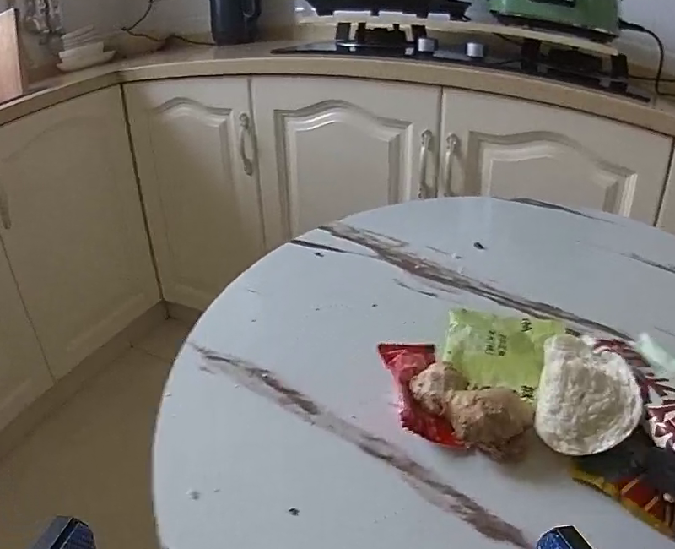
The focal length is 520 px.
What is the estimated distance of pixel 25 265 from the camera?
1.086m

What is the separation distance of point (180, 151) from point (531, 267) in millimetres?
1023

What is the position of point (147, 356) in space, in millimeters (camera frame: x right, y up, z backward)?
(-549, -223, -1469)

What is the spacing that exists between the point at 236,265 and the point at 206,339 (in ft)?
3.359

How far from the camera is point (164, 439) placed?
27.8 centimetres

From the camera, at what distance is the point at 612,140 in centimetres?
79.3

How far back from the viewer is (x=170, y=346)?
150.6 centimetres

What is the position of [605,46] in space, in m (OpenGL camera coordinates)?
(0.476, 0.433, -0.819)

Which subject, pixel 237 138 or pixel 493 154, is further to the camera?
pixel 237 138

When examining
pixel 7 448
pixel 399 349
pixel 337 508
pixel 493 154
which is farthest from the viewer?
pixel 7 448

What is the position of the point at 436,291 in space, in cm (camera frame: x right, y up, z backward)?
(7.6, -1.2, -40.9)

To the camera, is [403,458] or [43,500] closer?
[403,458]

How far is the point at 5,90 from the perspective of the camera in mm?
1115

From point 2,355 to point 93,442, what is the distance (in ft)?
1.033

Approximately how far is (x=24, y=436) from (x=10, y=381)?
0.164m

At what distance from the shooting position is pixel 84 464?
3.644 feet

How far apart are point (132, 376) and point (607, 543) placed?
1.380 metres

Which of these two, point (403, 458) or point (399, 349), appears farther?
point (399, 349)

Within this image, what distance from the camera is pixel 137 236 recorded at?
1.402 m

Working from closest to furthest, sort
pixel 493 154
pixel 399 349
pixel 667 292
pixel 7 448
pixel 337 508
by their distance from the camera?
pixel 337 508 < pixel 399 349 < pixel 667 292 < pixel 493 154 < pixel 7 448

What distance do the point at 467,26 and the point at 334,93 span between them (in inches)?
11.48

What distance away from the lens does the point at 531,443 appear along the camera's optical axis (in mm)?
275

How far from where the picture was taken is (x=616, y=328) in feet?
1.208
